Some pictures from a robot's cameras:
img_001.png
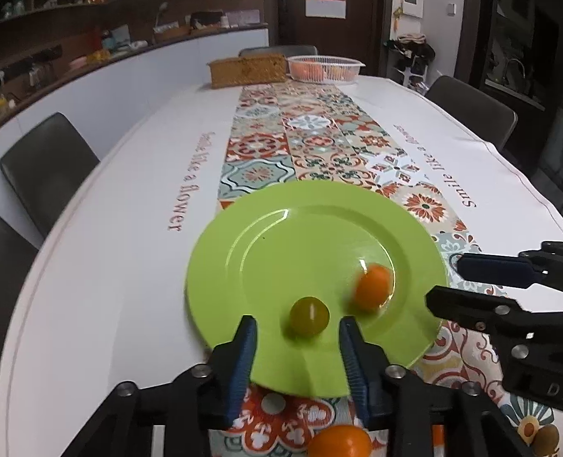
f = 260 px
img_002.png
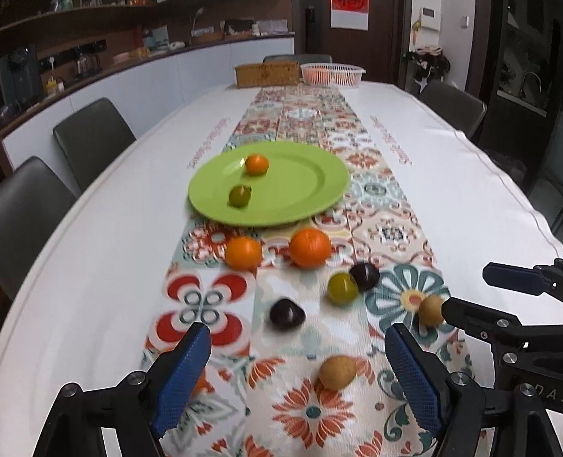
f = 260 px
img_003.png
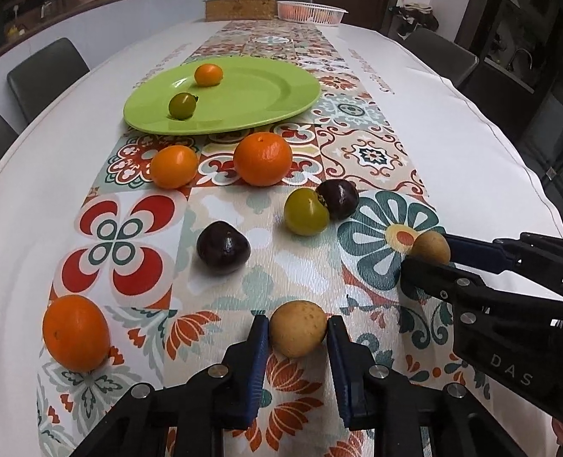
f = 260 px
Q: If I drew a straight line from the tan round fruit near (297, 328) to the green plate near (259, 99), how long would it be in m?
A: 0.241
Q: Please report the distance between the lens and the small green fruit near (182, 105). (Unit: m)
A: 0.218
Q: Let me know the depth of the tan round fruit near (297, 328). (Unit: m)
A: 0.104
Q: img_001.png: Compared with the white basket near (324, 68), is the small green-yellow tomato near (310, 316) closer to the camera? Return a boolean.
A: True
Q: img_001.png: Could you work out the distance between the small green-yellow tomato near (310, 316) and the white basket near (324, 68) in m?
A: 0.801
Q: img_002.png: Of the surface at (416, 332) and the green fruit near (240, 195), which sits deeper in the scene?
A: green fruit near (240, 195)
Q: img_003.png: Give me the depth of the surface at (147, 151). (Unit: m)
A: 0.209
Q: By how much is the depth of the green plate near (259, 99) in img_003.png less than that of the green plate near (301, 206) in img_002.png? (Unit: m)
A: 0.044
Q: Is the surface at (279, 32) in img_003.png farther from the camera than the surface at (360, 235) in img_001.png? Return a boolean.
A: True
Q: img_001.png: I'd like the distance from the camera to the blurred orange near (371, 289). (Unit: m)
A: 0.179
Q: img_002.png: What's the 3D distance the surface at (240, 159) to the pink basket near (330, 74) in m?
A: 0.690
